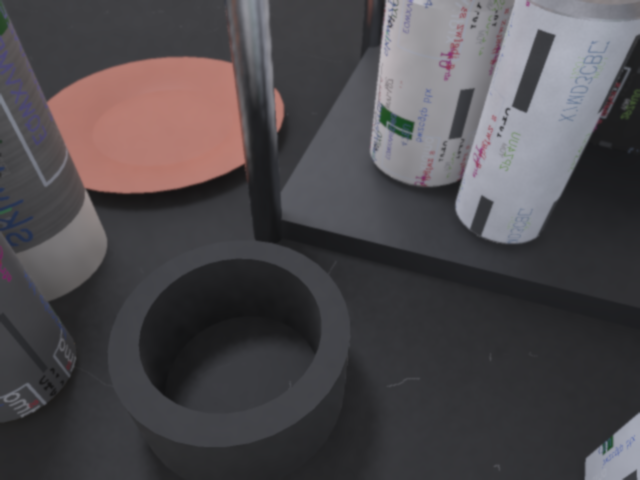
Query: Depth of the plate seen at column 153, row 124 from the viewer? Tell me briefly.
Result: Maybe 0.383 meters.
Query: Is the point at column 173, row 430 at less than 0.09 meters from the camera?
Result: no
Query: Work out how far the point at column 582, row 465 is from the camera's viewpoint. Tell me briefly.
Result: About 0.210 meters from the camera.
Query: which is deeper the point at column 391, row 112 or the point at column 382, row 11
Answer in a sentence.
Result: The point at column 382, row 11 is further away.
Query: By what amount is the point at column 36, row 67 deeper than the point at column 68, row 110? Tell me briefly.
Result: Roughly 0.073 meters.
Query: What's the camera's distance to the point at column 26, row 194? Answer in a sentence.
Result: It's about 0.224 meters away.
